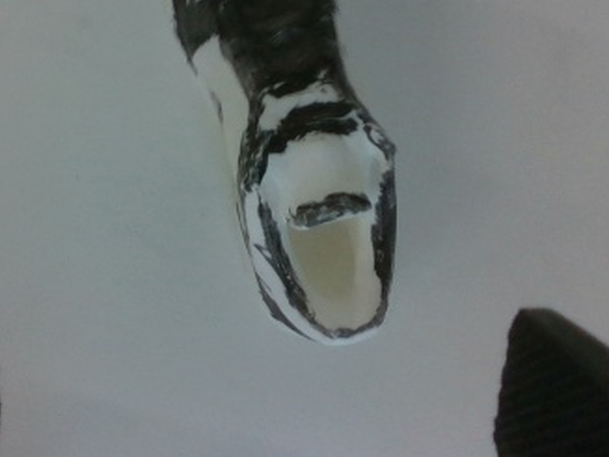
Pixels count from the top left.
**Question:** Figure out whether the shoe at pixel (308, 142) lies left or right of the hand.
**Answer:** Right.

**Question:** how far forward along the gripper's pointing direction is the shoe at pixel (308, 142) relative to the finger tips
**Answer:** 13.0 centimetres.

